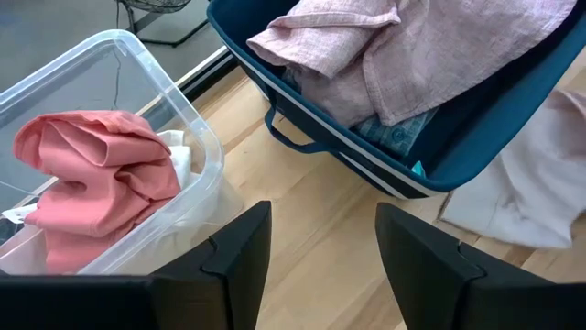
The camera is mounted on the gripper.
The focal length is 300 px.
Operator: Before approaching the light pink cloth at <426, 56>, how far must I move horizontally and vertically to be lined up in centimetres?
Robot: 11.7 centimeters right and 5.9 centimeters up to line up with the light pink cloth at <426, 56>.
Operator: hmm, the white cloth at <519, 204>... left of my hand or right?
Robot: From what I can see, right.
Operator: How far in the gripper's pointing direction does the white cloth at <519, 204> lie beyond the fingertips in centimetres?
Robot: 18.4 centimeters more.
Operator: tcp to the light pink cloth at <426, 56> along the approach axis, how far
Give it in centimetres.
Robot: 21.1 centimeters or so.
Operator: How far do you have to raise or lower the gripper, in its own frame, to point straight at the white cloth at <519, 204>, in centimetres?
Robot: For the arm to point straight at the white cloth at <519, 204>, its up/down shift in the gripper's own frame is 8.9 centimeters down.
